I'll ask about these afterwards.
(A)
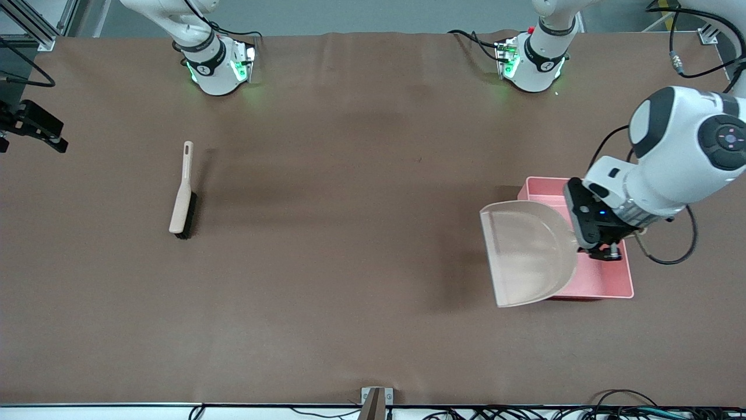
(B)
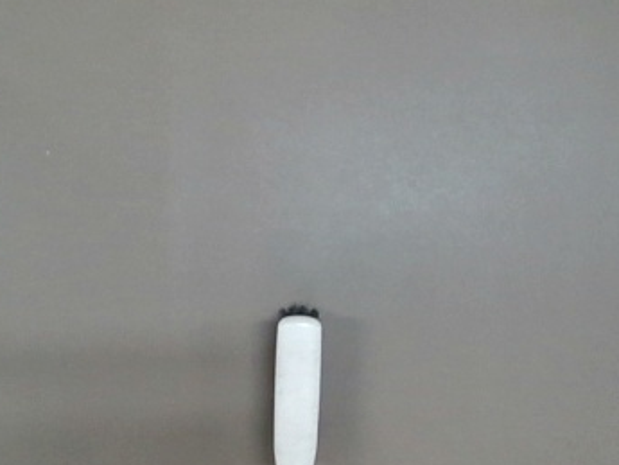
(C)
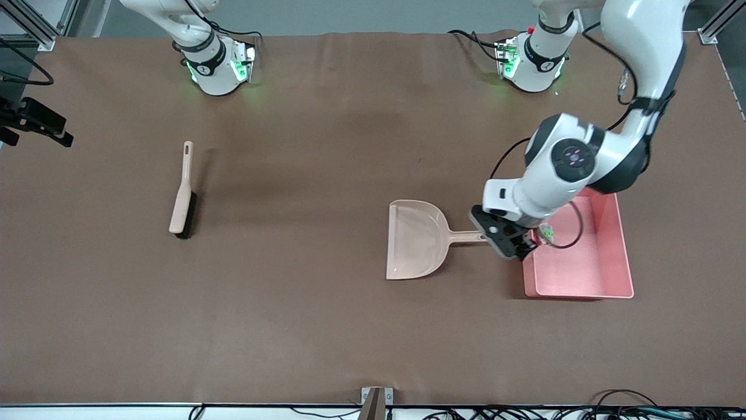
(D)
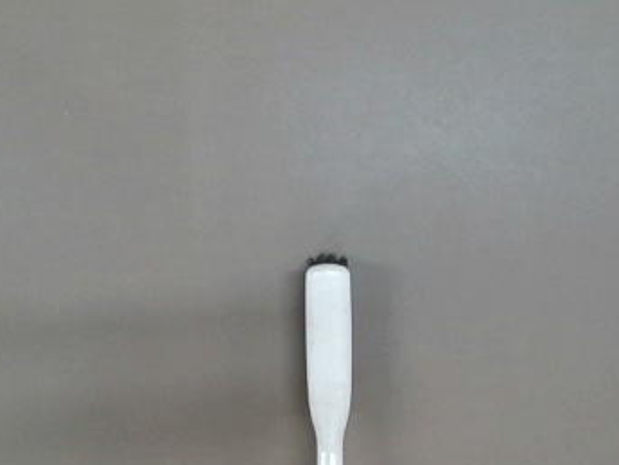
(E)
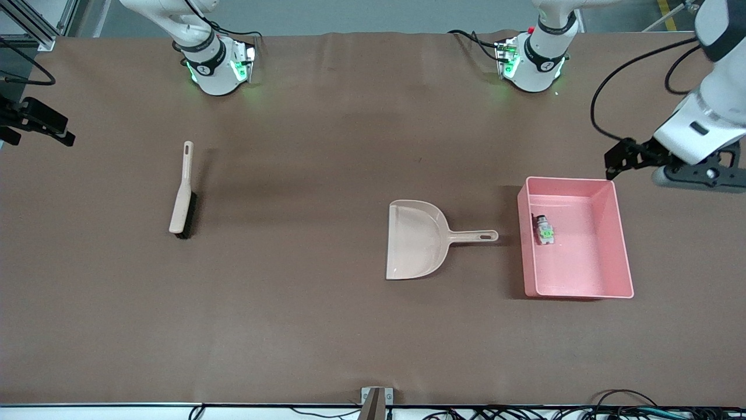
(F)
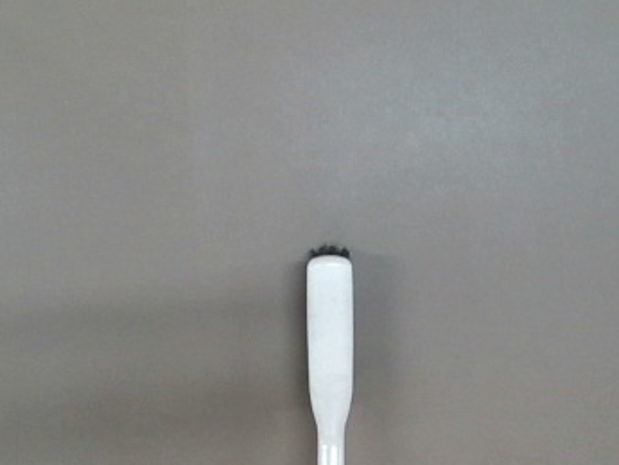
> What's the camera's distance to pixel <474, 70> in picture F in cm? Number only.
61.8
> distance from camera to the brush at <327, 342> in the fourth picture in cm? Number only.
59.6
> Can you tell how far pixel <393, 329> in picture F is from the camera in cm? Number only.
63.6
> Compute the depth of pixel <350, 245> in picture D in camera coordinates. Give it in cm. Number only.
63.4
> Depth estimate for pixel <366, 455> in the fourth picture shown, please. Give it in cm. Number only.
64.5
